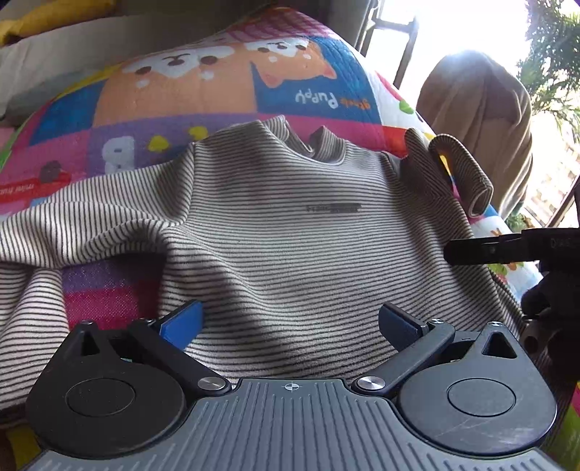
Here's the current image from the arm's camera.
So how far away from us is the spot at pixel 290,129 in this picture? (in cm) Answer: 26.1 cm
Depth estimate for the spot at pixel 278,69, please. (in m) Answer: 0.302 m
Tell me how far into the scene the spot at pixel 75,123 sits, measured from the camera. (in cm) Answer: 20.7 cm
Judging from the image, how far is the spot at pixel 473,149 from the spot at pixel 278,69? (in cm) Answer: 90.3 cm
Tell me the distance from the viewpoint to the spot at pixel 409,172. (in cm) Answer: 31.5 cm
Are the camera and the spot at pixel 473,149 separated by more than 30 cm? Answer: yes
